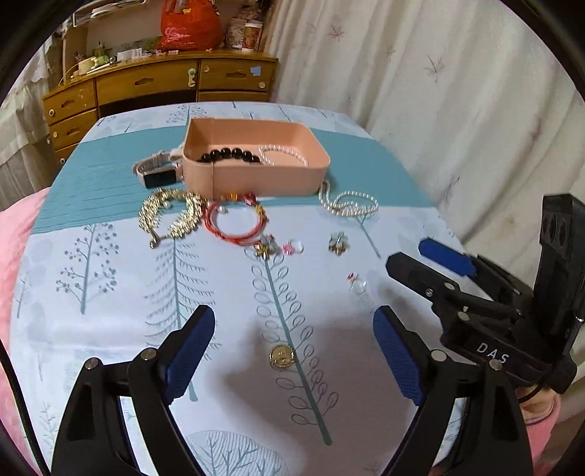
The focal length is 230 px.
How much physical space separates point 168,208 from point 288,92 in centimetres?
78.8

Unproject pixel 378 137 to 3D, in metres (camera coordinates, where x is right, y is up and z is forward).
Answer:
(0.211, 0.269, 0.470)

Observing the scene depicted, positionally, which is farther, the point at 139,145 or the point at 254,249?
the point at 139,145

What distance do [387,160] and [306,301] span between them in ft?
1.22

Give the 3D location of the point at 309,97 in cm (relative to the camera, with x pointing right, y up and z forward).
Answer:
(6.5, 52.4, 65.7)

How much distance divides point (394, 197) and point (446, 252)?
191mm

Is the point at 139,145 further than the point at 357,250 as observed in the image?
Yes

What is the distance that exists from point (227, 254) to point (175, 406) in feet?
0.46

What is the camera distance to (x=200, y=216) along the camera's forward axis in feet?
0.71

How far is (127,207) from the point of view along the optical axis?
203 mm

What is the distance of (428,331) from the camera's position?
7.93 inches

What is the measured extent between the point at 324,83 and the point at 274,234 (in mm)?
664

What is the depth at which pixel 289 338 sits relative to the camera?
0.17 meters

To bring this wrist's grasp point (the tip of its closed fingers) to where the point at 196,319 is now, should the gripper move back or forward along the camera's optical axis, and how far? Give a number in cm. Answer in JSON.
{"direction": "back", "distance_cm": 3.6}

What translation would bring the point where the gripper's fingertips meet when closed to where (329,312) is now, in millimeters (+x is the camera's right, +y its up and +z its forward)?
(34, -22, 62)

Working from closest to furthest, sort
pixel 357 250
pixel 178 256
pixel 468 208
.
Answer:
pixel 178 256 → pixel 357 250 → pixel 468 208

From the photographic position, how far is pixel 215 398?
0.13 metres

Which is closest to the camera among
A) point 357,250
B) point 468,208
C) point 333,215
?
point 357,250

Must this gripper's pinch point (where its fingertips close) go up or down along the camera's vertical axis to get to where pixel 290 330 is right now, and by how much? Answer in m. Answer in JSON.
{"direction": "down", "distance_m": 0.032}

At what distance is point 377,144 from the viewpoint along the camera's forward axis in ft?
1.51

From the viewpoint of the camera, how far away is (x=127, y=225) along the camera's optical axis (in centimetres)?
19.1

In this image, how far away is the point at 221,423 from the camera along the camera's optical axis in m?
0.12

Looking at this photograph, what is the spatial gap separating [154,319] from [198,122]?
10.29 inches

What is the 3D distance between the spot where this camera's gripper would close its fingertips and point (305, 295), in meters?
0.07

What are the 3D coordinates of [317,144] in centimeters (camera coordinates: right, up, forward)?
(3.6, 14.1, 28.0)

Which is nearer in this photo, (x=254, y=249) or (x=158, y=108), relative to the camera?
(x=254, y=249)

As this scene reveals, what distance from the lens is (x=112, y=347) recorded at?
124 millimetres
